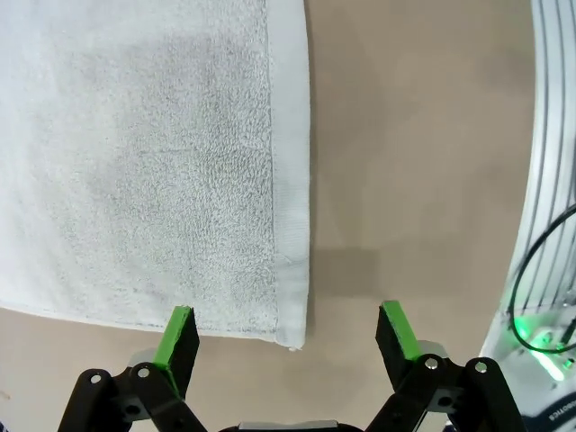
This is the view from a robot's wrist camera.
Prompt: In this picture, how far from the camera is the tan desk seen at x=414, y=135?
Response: I'd estimate 14 cm.

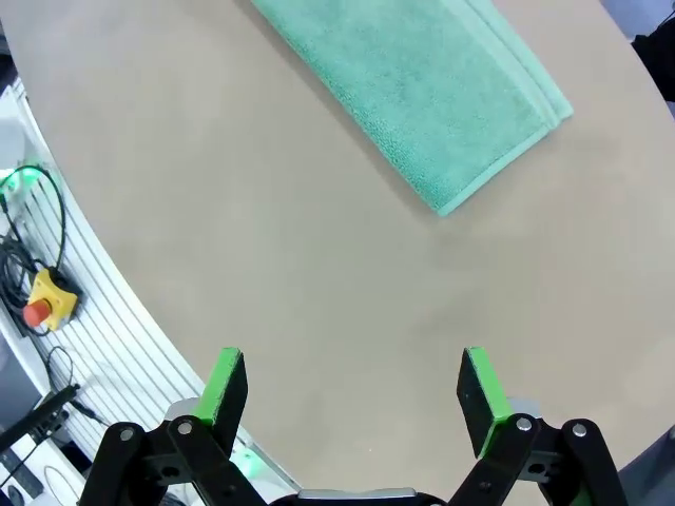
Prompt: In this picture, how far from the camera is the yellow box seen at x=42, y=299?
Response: I'd estimate 48 cm.

